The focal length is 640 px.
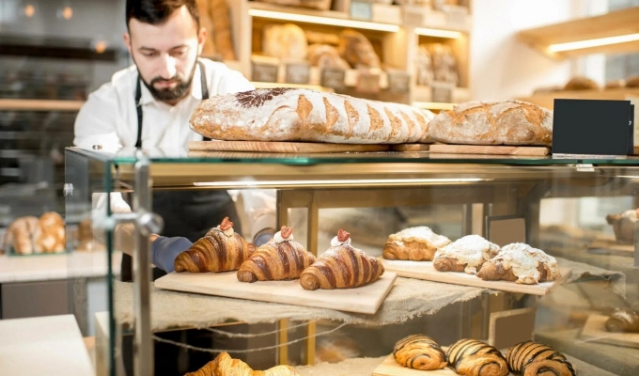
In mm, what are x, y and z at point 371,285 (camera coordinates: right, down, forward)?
(116, 215, 1418)

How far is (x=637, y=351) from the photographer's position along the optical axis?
160 centimetres

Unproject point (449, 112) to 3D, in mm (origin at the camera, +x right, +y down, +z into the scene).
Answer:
(334, -194, 1643)

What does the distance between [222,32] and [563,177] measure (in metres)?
1.98

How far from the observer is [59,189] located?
10.1 feet

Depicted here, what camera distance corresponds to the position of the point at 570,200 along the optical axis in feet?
5.39

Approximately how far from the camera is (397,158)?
1163 millimetres

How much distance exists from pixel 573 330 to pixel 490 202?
0.42m

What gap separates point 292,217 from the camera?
1.54m

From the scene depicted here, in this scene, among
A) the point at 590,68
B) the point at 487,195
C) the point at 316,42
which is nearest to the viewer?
the point at 487,195

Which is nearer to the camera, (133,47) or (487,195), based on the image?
(487,195)

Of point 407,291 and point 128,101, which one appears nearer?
point 407,291

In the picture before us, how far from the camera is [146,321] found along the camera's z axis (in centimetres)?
96

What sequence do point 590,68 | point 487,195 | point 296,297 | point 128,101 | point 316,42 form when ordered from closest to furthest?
point 296,297
point 487,195
point 128,101
point 316,42
point 590,68

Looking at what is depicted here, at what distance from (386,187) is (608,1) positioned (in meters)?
3.61

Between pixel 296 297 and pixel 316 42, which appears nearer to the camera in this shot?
pixel 296 297

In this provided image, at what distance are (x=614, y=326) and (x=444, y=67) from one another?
2379 millimetres

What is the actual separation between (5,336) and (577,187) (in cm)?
143

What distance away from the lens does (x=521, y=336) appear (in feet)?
5.65

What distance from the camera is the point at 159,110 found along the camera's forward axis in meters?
2.79

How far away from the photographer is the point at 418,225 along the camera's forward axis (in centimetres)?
168

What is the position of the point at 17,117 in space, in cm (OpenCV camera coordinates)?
(-140, -33, 297)

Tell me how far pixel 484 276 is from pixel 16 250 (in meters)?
2.18
